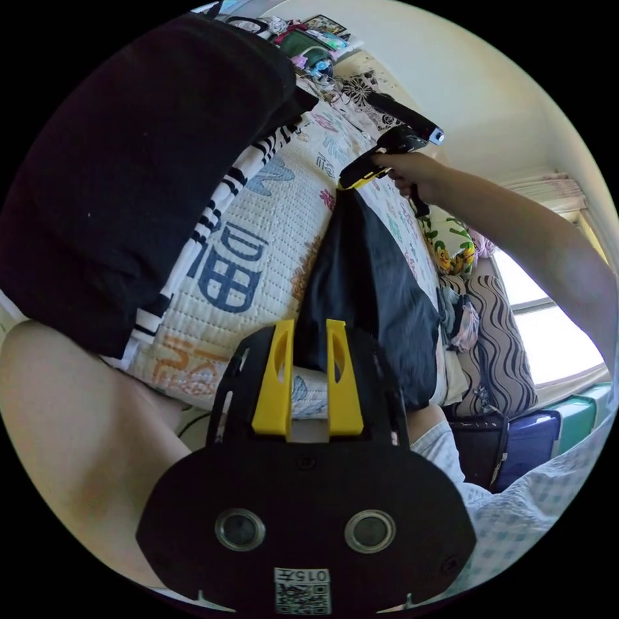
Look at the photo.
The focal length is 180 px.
The depth of the spot at (407, 356) is 49.7 centimeters.
Along the camera's viewing axis, the spot at (166, 359) is 15.2 centimeters out.
The estimated depth of the spot at (382, 209) from the camera is 69.3 centimeters.
Of the spot at (337, 237) and the spot at (443, 271), the one farther from the camera is the spot at (443, 271).
